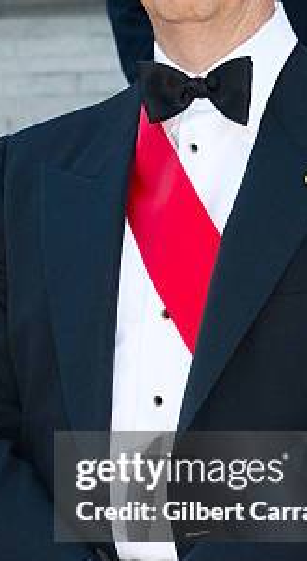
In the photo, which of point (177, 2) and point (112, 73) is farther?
point (112, 73)

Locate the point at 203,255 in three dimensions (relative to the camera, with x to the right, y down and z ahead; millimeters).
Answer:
(72, -36, 7125)

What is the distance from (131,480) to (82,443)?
0.33ft

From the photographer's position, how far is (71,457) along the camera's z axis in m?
7.05

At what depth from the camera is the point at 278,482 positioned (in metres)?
6.90

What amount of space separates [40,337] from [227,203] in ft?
1.11

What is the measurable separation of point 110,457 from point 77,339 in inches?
8.5

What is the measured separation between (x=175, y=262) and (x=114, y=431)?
0.28 metres

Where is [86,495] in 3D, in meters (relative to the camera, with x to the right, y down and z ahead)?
(-0.09, 0.30, 7.03)

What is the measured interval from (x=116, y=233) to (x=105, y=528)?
0.48 m

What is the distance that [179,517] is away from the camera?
689 centimetres

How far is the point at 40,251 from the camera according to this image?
7338 millimetres

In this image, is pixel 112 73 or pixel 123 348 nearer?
pixel 123 348

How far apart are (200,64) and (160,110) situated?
0.13 metres

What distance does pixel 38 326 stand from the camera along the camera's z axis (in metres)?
7.26

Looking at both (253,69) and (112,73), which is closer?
(253,69)

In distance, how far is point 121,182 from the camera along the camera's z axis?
7345 millimetres

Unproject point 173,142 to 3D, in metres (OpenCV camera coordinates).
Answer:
(0.03, -0.21, 7.45)

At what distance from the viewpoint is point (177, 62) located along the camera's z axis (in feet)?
24.7

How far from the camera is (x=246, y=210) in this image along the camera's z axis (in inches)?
278

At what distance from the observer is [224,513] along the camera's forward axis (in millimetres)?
6873
